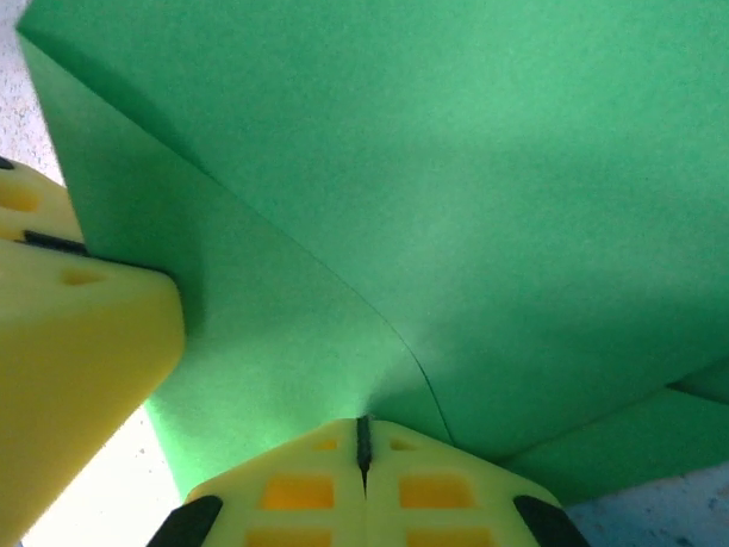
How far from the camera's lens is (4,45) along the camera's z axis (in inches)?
10.42

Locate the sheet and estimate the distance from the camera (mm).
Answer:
(454, 161), 74 mm

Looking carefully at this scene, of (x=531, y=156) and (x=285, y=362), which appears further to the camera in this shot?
(x=285, y=362)

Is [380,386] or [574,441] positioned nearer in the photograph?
[574,441]

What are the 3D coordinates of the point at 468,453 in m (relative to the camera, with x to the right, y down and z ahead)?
(0.017, 0.029, 0.075)

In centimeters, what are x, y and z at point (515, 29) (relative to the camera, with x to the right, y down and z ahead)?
(2.1, -3.3, 6.3)

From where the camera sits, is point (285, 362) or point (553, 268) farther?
point (285, 362)

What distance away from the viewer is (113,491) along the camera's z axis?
0.18 meters

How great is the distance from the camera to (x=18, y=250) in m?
0.06

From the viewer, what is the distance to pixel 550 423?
0.231 feet

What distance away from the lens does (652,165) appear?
0.06m

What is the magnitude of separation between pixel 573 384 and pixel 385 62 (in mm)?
56

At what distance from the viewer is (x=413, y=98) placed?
2.91 inches

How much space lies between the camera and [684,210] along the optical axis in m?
0.06

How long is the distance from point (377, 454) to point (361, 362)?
2.0 centimetres

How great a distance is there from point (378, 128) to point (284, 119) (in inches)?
0.64

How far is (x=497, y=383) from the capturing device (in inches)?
2.96

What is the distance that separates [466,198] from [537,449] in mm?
41
